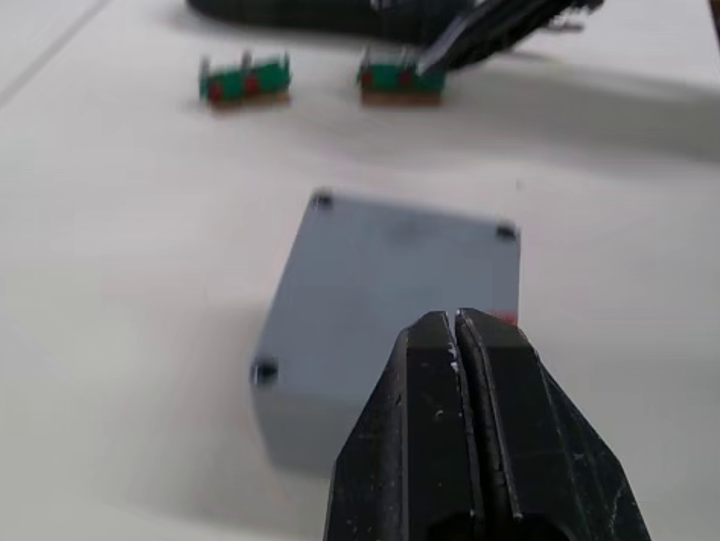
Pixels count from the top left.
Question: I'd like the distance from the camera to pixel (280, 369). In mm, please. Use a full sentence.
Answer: In this image, the depth of pixel (280, 369) is roughly 163 mm.

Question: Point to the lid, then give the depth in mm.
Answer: (398, 285), 181 mm

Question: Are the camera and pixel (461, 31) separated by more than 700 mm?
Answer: No

